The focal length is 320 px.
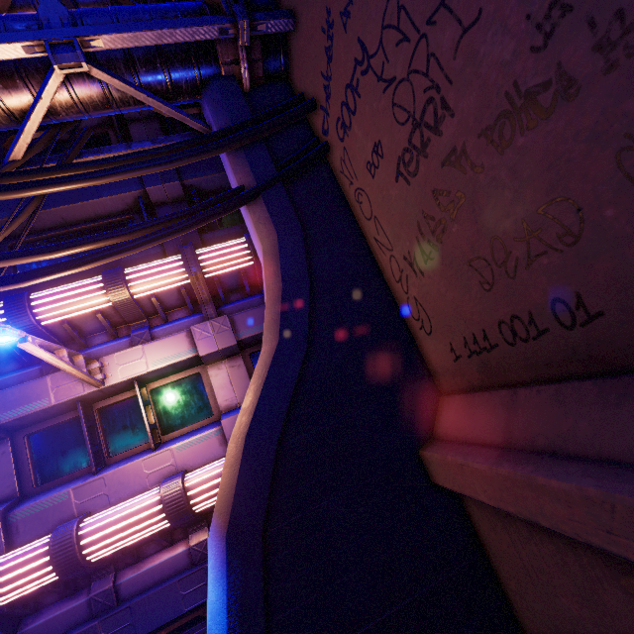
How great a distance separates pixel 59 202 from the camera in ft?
25.9

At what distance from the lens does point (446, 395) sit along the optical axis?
4598 mm

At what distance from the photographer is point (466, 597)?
4012 mm

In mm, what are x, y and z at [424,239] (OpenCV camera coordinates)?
(1338, -968, 3945)

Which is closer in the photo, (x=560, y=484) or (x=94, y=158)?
(x=560, y=484)

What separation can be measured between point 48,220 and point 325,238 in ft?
24.7

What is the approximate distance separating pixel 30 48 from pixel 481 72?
5.60 m

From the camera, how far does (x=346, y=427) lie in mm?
4387

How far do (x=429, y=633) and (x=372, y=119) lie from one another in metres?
6.43

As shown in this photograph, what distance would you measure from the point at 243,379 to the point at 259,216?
13.9 ft

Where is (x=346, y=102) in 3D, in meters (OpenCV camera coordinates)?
(0.42, -3.08, 4.55)

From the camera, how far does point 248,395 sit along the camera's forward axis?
425 cm

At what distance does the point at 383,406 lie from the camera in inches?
179

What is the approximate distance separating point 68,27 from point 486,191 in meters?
5.80

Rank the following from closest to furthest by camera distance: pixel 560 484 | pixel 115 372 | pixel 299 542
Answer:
pixel 560 484, pixel 299 542, pixel 115 372

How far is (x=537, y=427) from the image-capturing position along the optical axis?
2889 millimetres

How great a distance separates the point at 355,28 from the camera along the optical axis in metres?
3.85

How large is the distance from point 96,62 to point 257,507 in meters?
6.77

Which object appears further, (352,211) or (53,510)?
(53,510)

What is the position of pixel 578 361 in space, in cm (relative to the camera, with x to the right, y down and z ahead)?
(218, 37, 264)

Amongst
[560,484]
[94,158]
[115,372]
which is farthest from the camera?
[115,372]

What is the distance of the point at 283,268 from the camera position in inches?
184

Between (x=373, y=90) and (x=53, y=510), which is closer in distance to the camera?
(x=373, y=90)
